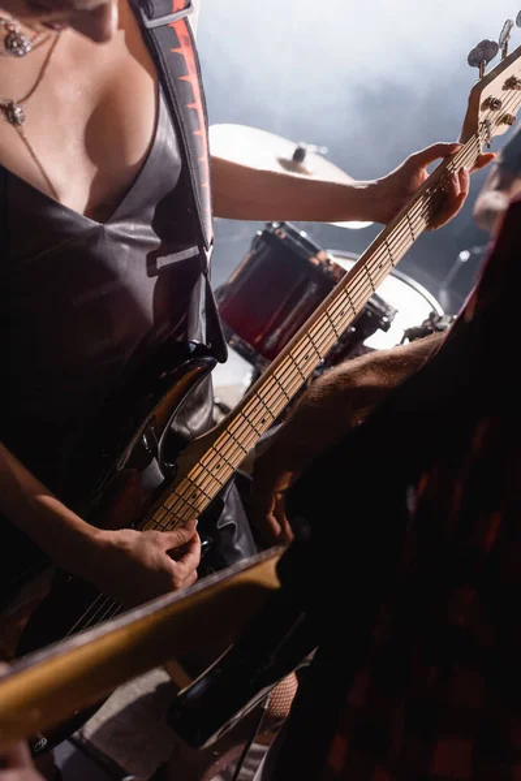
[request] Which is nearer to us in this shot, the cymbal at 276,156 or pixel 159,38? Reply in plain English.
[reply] Pixel 159,38, I think.
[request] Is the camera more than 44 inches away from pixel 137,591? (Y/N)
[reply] N.
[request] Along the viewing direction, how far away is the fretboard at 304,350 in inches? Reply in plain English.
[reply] The depth is 25.6 inches.
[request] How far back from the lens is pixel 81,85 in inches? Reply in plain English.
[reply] Somewhere near 21.2 inches.
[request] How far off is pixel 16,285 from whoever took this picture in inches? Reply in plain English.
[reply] Roughly 19.9 inches from the viewpoint.
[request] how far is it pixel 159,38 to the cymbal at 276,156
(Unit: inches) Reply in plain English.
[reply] Estimated: 33.0 inches.
